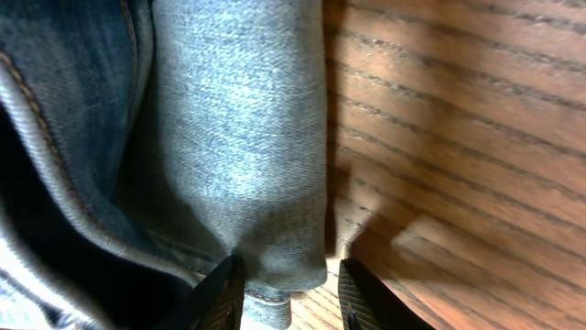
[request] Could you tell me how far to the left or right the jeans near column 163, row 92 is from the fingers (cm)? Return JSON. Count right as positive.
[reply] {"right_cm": -3.7}
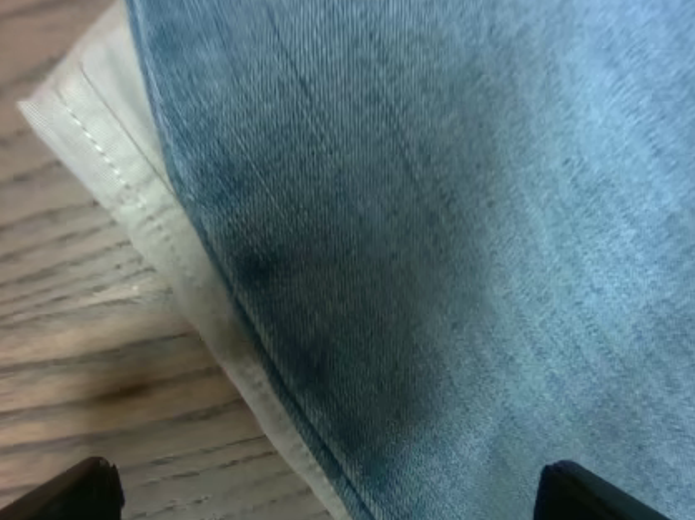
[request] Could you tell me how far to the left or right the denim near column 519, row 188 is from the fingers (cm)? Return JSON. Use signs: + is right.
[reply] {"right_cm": 4.2}
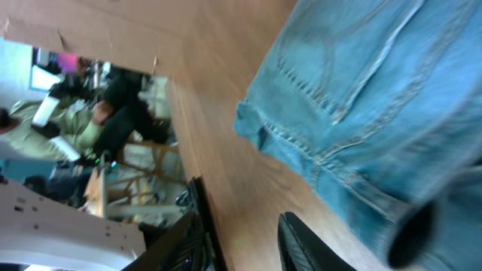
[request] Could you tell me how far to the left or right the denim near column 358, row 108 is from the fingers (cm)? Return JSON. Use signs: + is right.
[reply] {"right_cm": 10.7}
